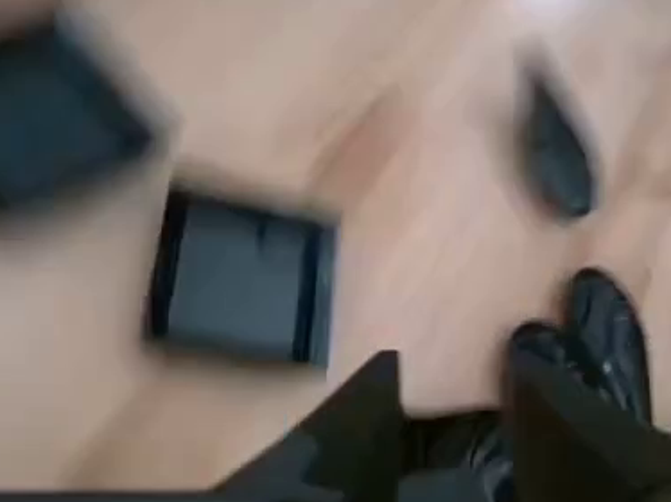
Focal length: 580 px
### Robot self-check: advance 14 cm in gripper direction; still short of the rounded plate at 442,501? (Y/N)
N

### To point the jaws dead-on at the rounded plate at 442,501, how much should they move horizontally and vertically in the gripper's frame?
right by 0.4 cm and down by 9.7 cm

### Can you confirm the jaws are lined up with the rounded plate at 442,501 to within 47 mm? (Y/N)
N

